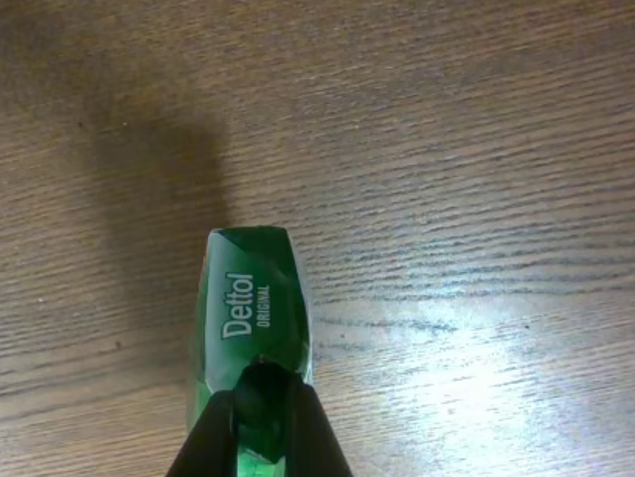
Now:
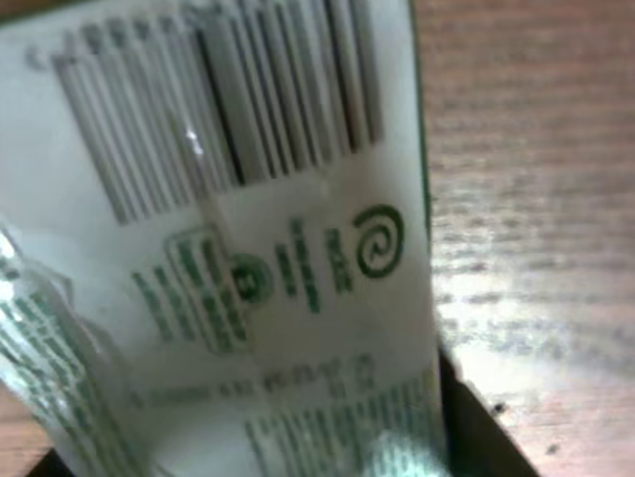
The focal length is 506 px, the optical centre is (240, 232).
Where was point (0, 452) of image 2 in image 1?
out of view
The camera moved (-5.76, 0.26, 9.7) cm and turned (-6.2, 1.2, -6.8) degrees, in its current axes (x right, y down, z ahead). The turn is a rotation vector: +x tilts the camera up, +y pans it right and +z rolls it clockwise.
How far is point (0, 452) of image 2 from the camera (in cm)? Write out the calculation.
In image 1: out of view, so can't triangulate
Depth by eye ~ 10.3 cm
